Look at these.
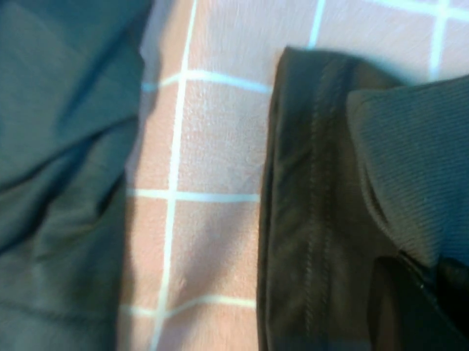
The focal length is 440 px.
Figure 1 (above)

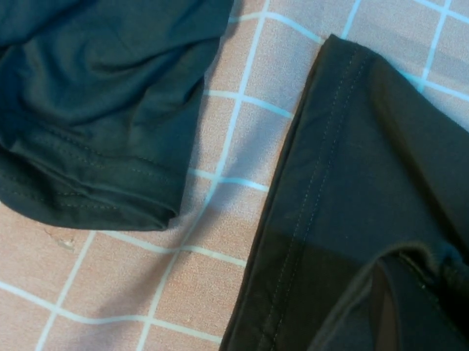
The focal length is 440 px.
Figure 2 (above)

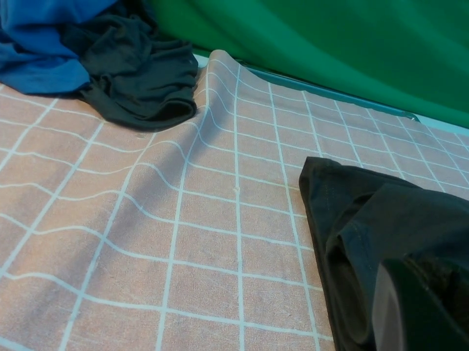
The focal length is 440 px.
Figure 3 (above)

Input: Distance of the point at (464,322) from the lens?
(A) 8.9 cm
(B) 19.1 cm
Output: (A) 8.9 cm
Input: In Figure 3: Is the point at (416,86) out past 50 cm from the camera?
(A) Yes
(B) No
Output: (A) Yes
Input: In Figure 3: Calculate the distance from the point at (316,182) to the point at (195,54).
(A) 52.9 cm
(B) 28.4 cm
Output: (B) 28.4 cm
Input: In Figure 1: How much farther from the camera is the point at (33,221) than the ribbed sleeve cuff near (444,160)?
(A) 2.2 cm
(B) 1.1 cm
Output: (A) 2.2 cm
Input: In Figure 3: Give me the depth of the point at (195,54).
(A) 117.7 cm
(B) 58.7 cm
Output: (B) 58.7 cm
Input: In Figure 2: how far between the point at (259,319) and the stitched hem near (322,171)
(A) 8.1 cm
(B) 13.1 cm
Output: (A) 8.1 cm
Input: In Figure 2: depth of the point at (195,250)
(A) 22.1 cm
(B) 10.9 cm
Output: (A) 22.1 cm
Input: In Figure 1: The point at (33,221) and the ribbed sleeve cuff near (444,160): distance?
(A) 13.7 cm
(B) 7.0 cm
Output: (A) 13.7 cm
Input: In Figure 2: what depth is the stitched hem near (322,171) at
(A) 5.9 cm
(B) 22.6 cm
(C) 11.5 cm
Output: (B) 22.6 cm
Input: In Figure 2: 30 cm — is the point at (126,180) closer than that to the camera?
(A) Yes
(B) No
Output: (A) Yes
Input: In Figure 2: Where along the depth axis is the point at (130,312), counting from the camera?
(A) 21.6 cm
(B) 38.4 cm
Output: (A) 21.6 cm
